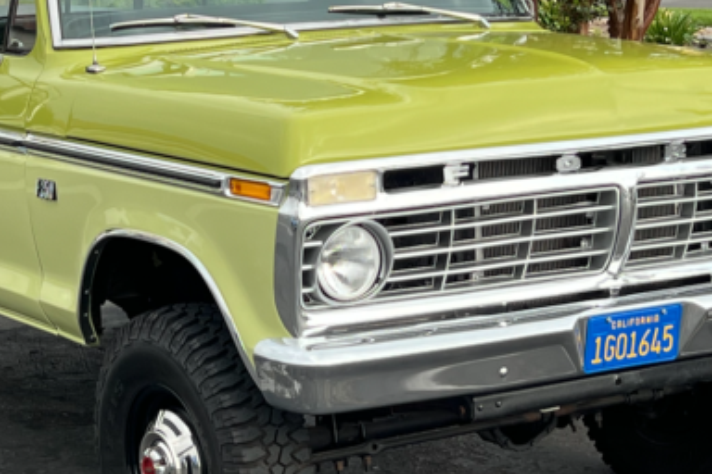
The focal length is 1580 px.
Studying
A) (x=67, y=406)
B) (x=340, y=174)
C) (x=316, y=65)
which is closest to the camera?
(x=340, y=174)

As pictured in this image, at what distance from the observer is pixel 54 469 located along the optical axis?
5992 mm

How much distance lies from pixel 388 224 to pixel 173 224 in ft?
2.18

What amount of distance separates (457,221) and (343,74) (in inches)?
25.7

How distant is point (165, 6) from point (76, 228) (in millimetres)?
975

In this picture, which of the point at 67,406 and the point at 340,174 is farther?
the point at 67,406

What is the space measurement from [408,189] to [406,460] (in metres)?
2.24

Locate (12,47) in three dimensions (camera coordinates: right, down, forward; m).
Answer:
(-1.18, -0.65, 5.37)

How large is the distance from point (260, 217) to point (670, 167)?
4.02 ft

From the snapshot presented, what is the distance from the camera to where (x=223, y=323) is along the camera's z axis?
4.45 m

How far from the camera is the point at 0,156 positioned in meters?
5.22

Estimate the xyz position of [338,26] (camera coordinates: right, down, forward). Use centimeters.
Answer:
(-6, -74, 555)

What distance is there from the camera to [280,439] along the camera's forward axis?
4310mm

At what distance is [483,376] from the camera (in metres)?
4.16

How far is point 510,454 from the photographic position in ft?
20.3

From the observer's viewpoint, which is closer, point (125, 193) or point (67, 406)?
point (125, 193)

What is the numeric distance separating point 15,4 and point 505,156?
81.4 inches

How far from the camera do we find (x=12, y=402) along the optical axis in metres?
6.92

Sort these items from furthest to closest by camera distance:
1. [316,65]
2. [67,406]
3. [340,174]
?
[67,406] → [316,65] → [340,174]

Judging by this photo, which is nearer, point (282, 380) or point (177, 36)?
point (282, 380)

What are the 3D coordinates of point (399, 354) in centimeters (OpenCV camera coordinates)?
(11, 30, 402)

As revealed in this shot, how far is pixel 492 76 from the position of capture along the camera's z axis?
4.47 meters

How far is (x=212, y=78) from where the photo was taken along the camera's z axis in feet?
15.2
